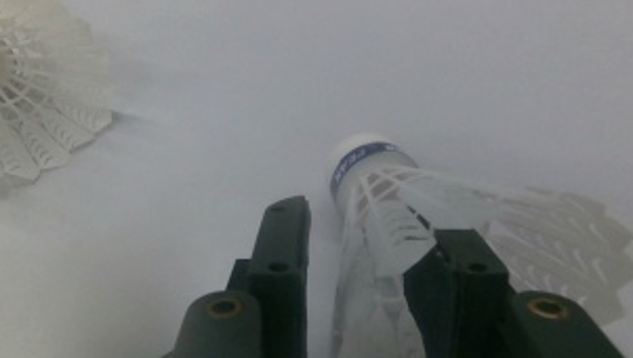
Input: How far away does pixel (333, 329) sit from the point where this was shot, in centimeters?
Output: 10.4 cm
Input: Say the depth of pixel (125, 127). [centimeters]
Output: 18.9 cm
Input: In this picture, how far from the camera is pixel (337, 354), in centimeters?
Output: 11.7 cm
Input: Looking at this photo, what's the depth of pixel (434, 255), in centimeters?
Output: 8.1 cm
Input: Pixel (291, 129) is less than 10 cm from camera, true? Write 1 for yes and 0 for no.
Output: 0
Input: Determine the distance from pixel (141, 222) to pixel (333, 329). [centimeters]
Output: 8.4 cm
